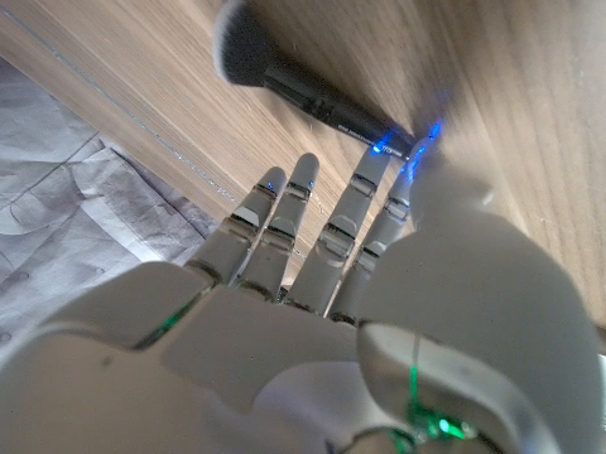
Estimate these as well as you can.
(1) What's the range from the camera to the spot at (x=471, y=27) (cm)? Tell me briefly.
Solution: The camera is separated from the spot at (x=471, y=27) by 8.8 centimeters.
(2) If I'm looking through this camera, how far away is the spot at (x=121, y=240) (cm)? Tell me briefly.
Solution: The distance from the camera to the spot at (x=121, y=240) is 58.1 centimeters.
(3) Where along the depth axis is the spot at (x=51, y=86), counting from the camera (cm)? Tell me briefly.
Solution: The spot at (x=51, y=86) has a depth from the camera of 46.0 centimeters.
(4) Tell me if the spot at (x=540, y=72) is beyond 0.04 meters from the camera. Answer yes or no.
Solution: Yes
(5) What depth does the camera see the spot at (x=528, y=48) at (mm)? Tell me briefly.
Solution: The distance between the lens and the spot at (x=528, y=48) is 84 millimeters.
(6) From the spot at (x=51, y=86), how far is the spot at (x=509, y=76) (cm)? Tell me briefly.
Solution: The spot at (x=51, y=86) and the spot at (x=509, y=76) are 60.2 centimeters apart.
